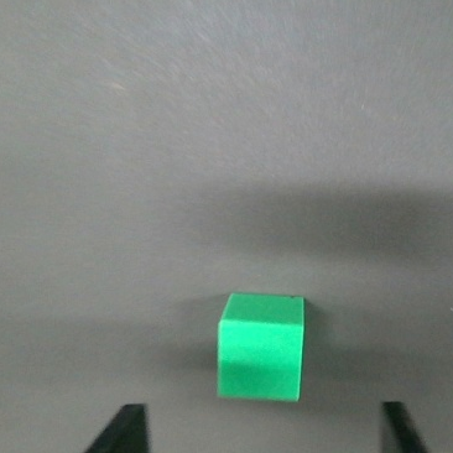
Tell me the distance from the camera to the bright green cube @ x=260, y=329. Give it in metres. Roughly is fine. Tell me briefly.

Somewhere near 0.19 metres.

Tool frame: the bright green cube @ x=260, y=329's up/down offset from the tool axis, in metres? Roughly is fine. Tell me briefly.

Around 0.03 metres up, I think.

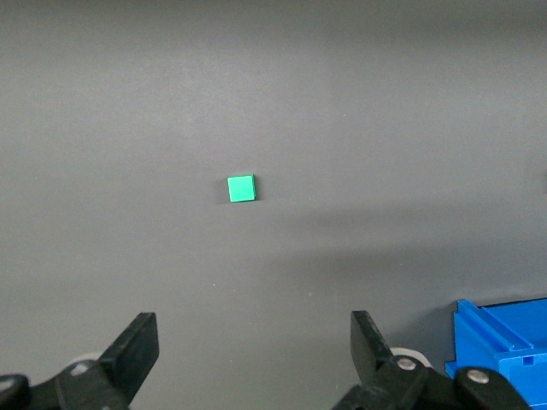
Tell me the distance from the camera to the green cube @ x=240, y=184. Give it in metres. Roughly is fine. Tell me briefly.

Somewhere near 0.50 metres.

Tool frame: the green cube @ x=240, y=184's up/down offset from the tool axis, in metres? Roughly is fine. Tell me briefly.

Around 0.07 metres up, I think.

